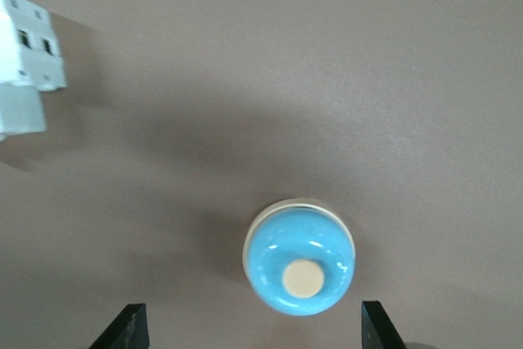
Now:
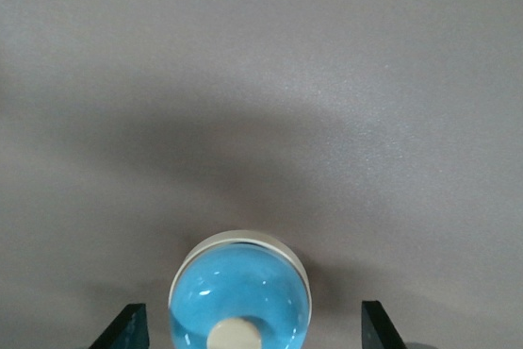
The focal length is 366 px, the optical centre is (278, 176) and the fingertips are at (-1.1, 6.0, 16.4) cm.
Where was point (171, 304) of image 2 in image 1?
[247, 256]
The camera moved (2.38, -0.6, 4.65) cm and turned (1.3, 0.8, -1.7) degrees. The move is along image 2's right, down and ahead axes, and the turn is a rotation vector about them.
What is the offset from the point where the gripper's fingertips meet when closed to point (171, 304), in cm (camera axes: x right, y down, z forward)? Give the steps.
Same point in image 1: (247, 256)
Lens distortion: small
With the camera's turn undone = (247, 256) rotated by (-1.3, -0.8, 1.7) degrees = (239, 264)
Disparity in x = 239 − 171 = 68 px
Pixels from centre = 239 − 278 = -39 px
Depth = (focal length × move right − pixels from centre × move ahead) / disparity = (366 × 2.38 − (-39) × 4.65) / 68 = (871.08 − (-181.35)) / 68 = 1052.43 / 68 = 15.5 cm
Right of the camera = (x − centre x) × depth / focal length = (171 − 278) × 15.5 / 366 = -4.5 cm
Down from the camera = (y − centre y) × depth / focal length = (304 − 176) × 15.5 / 366 = 5.4 cm
From the fingertips = (right, down, depth) − fingertips = (-4.5, 5.4, 15.5) − (-1.1, 6.0, 16.4) = (-3.4, -0.6, -0.9) cm
Between the fingers? maybe
